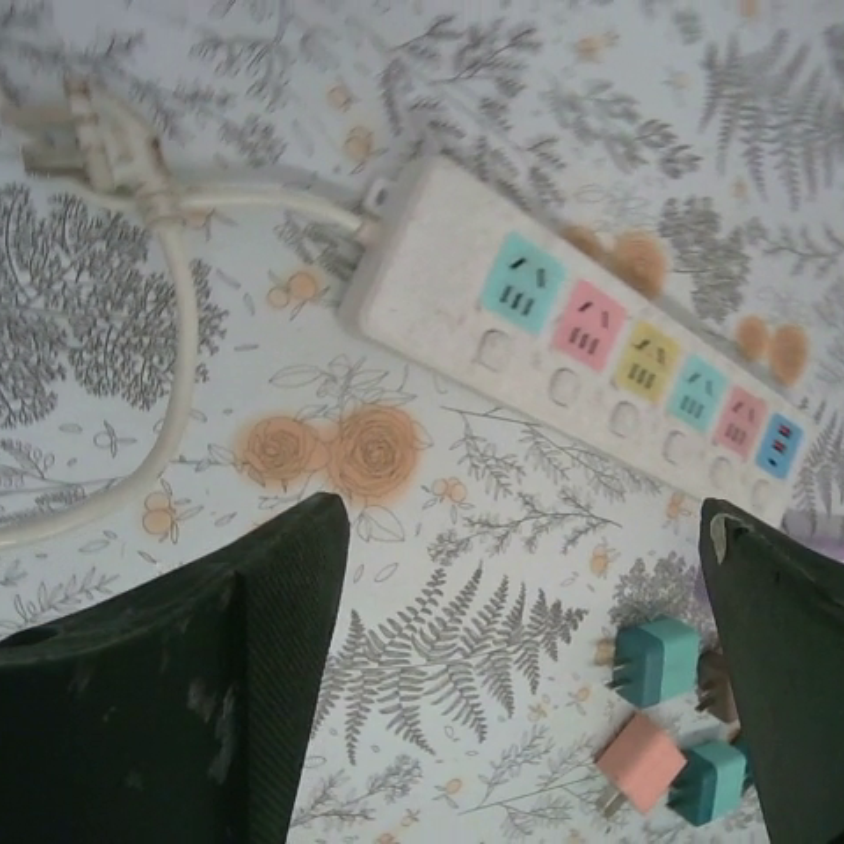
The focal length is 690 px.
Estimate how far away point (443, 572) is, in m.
0.337
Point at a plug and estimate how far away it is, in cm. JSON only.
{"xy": [656, 651], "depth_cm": 39.3}
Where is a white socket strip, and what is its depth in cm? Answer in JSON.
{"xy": [465, 285], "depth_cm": 28.4}
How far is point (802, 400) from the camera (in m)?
0.473
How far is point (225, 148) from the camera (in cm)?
25.5
